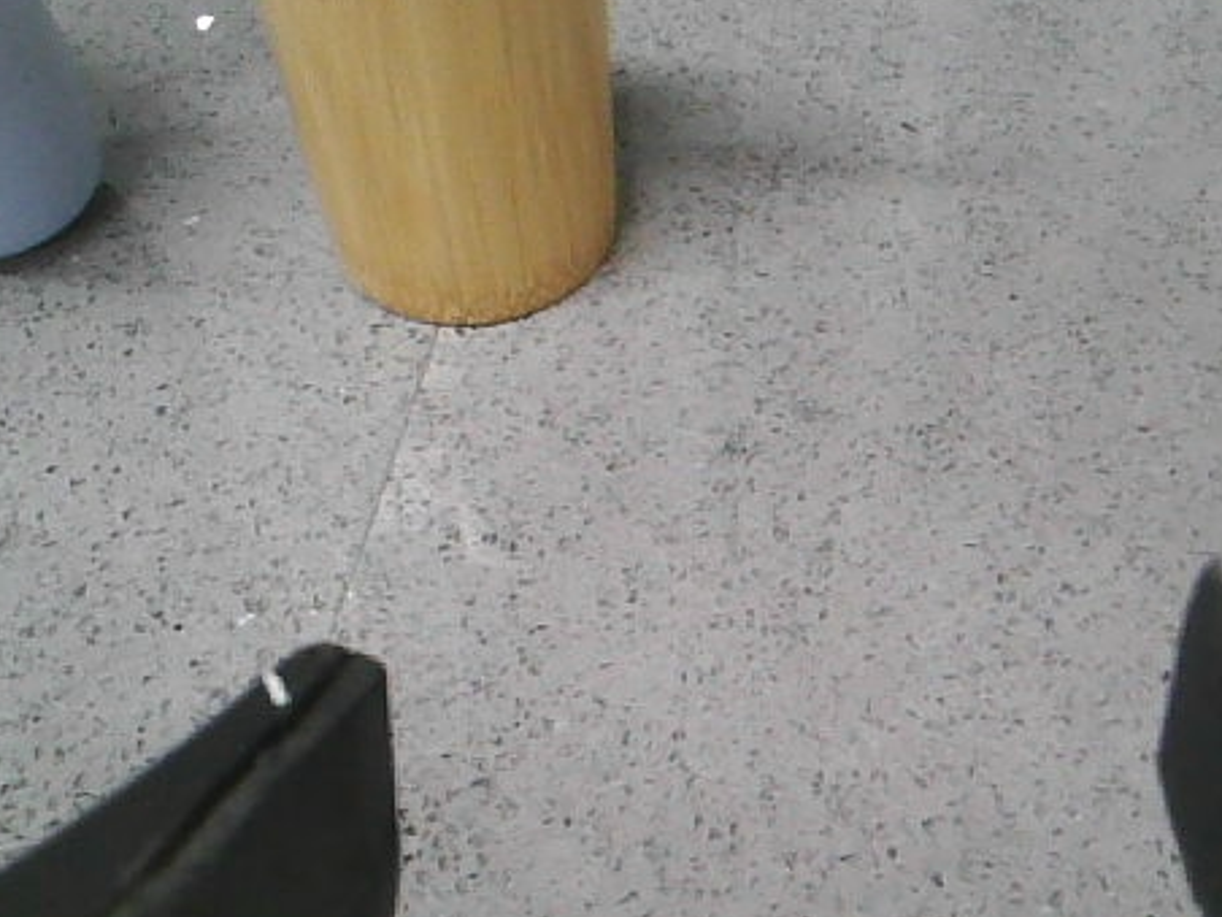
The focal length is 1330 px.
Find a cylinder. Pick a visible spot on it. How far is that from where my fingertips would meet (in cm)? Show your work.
Where the fingertips would meet: pixel (779, 729), depth ≈ 11.7 cm
Cylinder: pixel (428, 47), depth ≈ 29.1 cm
Ahead = object depth - fingertip depth = 29.1 - 11.7 = 17.4 cm
Right of the fingertips ≈ -7.2 cm
Down from the fingertips ≈ -10.1 cm
Straight-line distance = √(ahead² + right² + down²) = √(17.4² + (-7.2)² + (-10.1)²) = 21.4 cm
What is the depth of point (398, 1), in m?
0.281
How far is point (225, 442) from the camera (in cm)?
33.5
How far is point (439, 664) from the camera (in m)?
0.298
